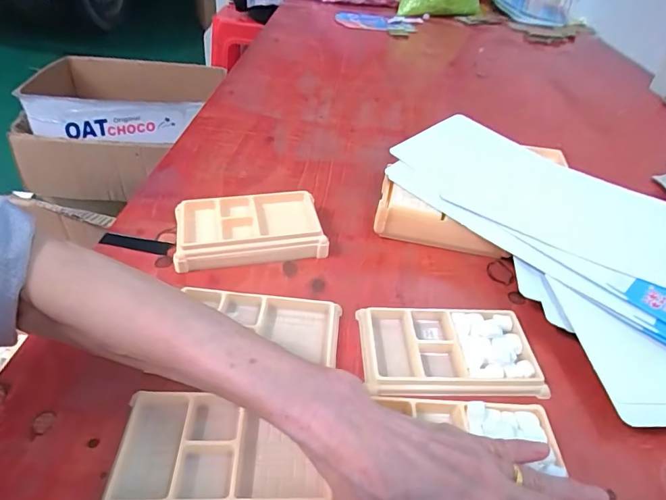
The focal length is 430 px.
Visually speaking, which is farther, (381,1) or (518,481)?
(381,1)

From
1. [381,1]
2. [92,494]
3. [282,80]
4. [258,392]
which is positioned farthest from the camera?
[381,1]

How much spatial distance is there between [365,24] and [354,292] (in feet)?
3.269

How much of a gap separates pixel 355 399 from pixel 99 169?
52.53 inches

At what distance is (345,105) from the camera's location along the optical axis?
0.703 meters

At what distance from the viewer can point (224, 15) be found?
209.5 centimetres

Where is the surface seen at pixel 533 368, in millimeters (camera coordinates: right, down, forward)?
(151, 89, 322)

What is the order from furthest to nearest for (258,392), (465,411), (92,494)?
1. (465,411)
2. (92,494)
3. (258,392)

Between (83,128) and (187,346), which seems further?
(83,128)

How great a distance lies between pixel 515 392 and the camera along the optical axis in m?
0.315

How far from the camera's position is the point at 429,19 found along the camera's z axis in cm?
129.4

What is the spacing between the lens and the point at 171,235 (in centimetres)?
42.5

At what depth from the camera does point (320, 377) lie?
0.772 ft

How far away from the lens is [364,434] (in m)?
0.216

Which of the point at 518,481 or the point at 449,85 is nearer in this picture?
the point at 518,481

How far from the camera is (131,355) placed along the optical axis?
23.8 cm

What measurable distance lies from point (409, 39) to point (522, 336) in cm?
94.4

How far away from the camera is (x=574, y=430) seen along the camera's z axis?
302 millimetres

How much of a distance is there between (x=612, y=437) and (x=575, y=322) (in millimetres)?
87

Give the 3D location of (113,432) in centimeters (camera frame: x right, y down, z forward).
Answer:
(-14.1, 11.8, 27.6)

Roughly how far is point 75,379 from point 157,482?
0.105m

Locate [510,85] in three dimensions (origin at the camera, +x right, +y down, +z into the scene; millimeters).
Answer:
(364, -337, 877)
